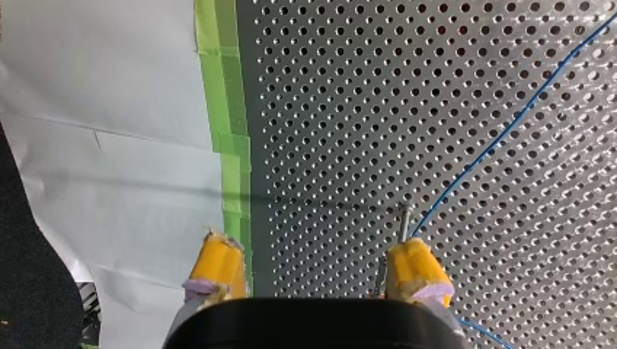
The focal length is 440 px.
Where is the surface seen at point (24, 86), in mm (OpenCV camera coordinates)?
(-395, -139, 607)

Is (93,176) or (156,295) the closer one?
(93,176)

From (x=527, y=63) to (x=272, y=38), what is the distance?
25.7 centimetres

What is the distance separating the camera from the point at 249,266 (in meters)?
0.614

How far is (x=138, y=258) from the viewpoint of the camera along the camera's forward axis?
68.9 cm

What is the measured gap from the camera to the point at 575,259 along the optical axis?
0.481 metres

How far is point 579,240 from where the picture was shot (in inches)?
18.56

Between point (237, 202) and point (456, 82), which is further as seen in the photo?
point (237, 202)

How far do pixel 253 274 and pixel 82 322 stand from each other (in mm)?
394

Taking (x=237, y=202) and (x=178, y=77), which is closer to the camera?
(x=178, y=77)

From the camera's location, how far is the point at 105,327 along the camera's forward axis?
788 mm

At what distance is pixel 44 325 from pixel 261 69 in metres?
0.552

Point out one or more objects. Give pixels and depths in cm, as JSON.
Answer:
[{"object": "green tape", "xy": [227, 146], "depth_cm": 54.5}]

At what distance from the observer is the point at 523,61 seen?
0.419m

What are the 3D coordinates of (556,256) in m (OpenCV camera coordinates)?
(0.271, 0.077, 0.485)

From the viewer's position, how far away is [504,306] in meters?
0.528

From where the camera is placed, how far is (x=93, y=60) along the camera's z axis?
55.5 centimetres

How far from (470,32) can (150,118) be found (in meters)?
0.390
